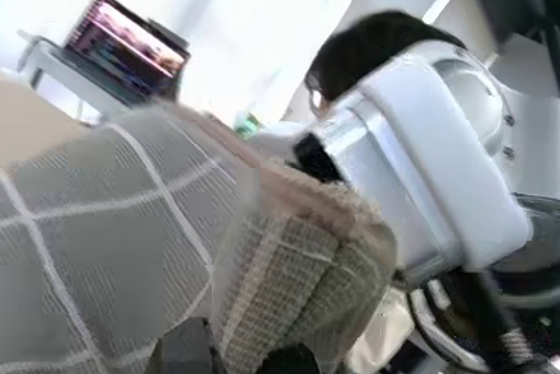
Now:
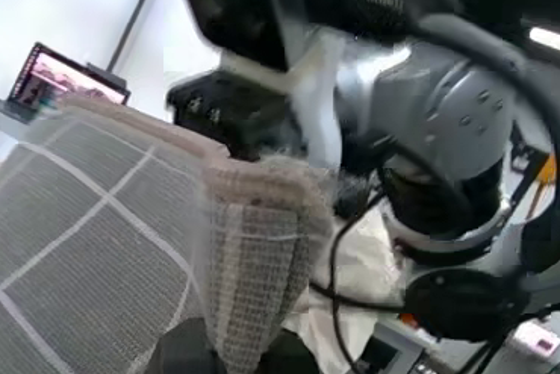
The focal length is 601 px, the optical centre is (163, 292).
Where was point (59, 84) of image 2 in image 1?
[120, 37]
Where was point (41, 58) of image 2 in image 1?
[104, 8]
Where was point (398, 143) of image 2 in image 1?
moved
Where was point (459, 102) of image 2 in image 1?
moved
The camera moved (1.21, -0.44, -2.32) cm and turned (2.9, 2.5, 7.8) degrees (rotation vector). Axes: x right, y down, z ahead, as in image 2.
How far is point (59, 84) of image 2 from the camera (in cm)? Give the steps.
Same point in image 1: (120, 37)
Lens distortion: small
Corrected for the turn = (120, 37) rotated by (-2.9, -2.5, -7.8) degrees = (63, 81)
Disparity in x = 63 − 59 = 4 px, too small to triangulate
Depth by eye ≈ 163.8 cm
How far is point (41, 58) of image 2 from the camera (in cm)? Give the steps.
Same point in image 1: (104, 8)
Lens distortion: small
Corrected for the turn = (104, 8) rotated by (-2.9, -2.5, -7.8) degrees = (44, 55)
Disparity in x = 44 − 41 = 3 px, too small to triangulate
Depth by eye ≈ 162.1 cm
